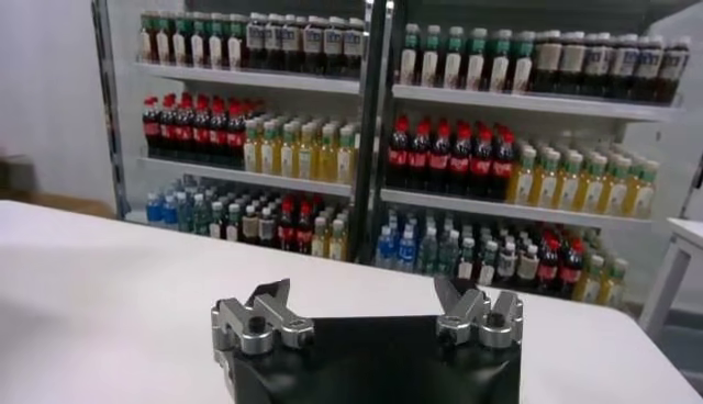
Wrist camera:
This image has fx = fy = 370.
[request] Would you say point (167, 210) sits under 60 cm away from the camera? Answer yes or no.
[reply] no
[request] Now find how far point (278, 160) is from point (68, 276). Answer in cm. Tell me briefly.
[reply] Somewhere around 90 cm.
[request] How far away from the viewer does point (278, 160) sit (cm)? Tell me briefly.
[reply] Depth: 136 cm.
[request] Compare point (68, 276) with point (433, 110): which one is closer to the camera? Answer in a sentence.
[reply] Point (68, 276) sits closer.
